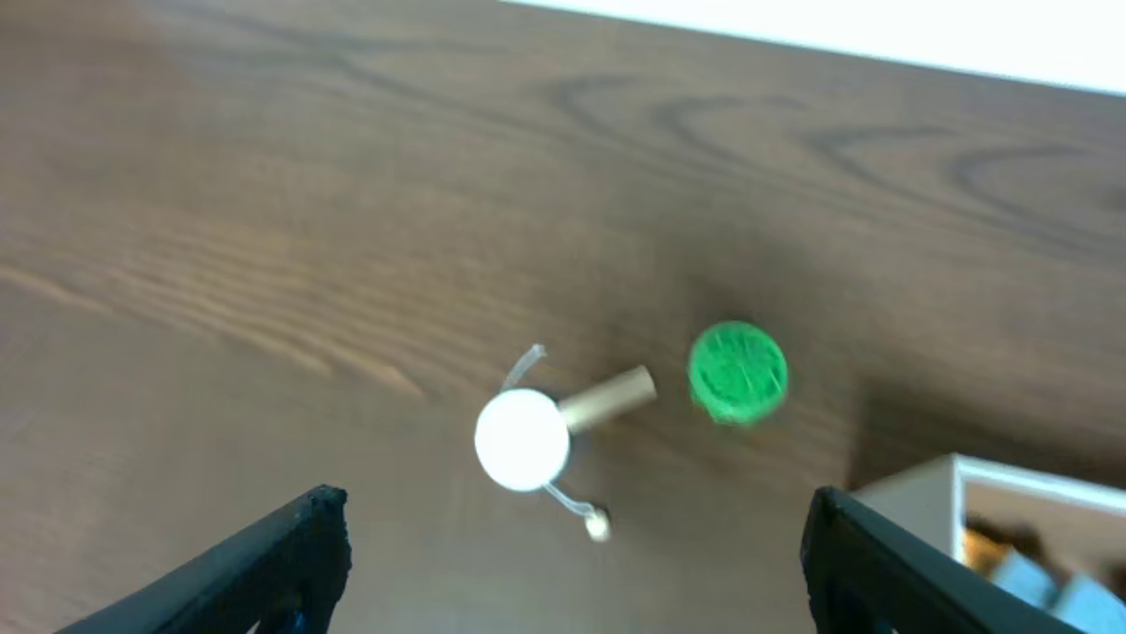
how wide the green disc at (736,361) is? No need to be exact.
About 5 centimetres
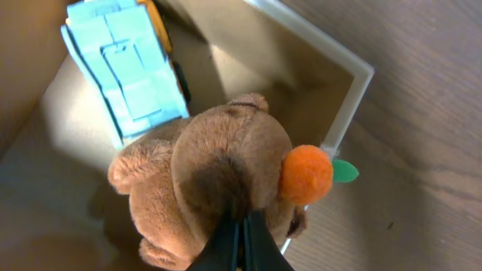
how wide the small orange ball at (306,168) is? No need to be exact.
About 2 centimetres
